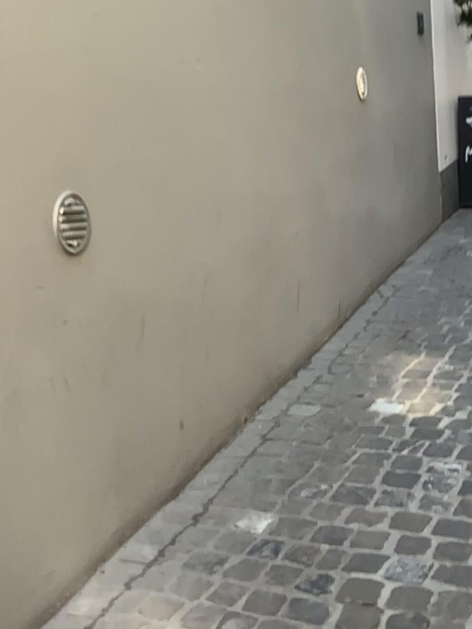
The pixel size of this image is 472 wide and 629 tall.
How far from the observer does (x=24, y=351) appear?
2.20 meters

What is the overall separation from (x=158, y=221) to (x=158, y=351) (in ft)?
1.19

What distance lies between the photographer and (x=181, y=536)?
2586mm

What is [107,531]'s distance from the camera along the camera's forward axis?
99.6 inches

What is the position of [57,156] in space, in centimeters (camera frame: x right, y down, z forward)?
(-42, -37, 230)

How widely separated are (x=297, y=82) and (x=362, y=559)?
2057mm

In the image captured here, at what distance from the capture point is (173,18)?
2.81 metres

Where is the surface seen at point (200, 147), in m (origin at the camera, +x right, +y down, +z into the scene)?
(-0.11, -0.51, 3.00)

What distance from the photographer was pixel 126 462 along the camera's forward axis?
2.61 m

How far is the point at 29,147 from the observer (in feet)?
7.22

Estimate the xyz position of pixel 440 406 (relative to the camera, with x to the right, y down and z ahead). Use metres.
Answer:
(0.67, 0.30, 3.24)

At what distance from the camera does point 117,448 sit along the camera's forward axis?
257cm

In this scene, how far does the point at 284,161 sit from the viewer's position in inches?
145

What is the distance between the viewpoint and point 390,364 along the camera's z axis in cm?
369
